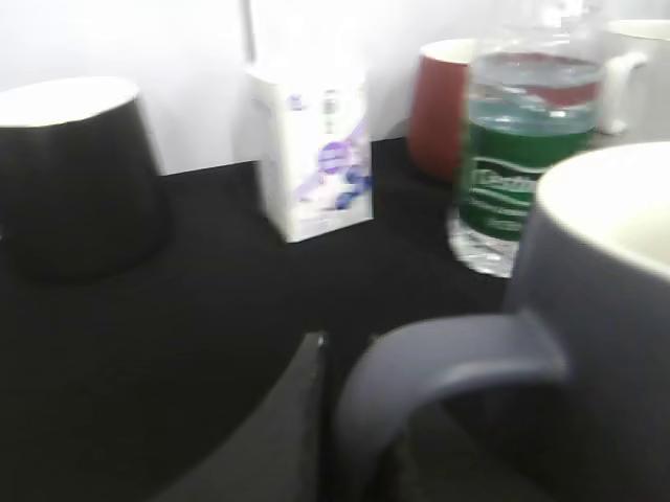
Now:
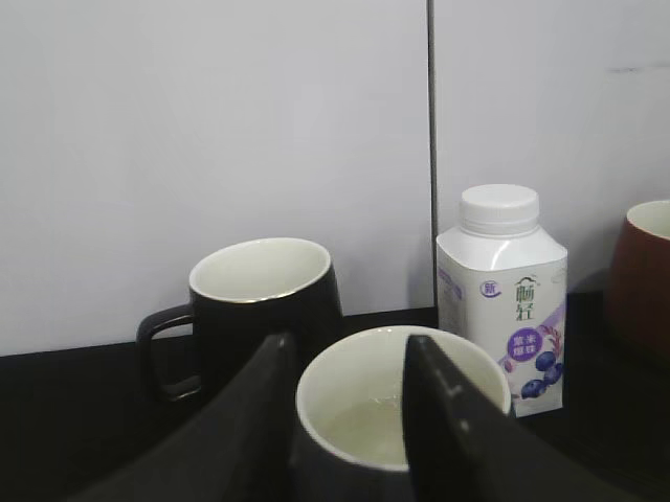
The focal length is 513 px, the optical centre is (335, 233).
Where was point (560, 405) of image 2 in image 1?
[371, 217]
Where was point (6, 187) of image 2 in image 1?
out of view
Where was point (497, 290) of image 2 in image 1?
[304, 103]
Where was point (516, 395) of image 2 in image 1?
[330, 208]
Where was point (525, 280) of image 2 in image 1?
[329, 93]
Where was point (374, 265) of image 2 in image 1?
[193, 119]
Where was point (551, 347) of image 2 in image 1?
[358, 160]
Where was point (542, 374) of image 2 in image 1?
[352, 187]
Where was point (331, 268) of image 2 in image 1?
[138, 99]
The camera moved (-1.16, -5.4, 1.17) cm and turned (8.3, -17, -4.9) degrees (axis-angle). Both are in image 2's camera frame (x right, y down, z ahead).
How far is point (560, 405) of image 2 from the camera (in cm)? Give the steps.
In image 1: (371, 217)
Lens distortion: small
With the camera's turn undone = (371, 217) rotated by (-8.3, 17, 4.9) degrees = (531, 304)
Parallax in y = 304 - 405 = -101 px
Pixels from centre = 304 - 233 = 71 px
Depth = (focal length * move down - pixels from centre * move ahead) / parallax = (513 * (-5.4) - 71 * 1.17) / (-101) = (-2770.2 - 83.07) / (-101) = -2853.27 / (-101) = 28.3 cm
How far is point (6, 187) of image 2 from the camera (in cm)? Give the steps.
In image 1: out of view, so can't triangulate
Estimated depth ≈ 34.5 cm
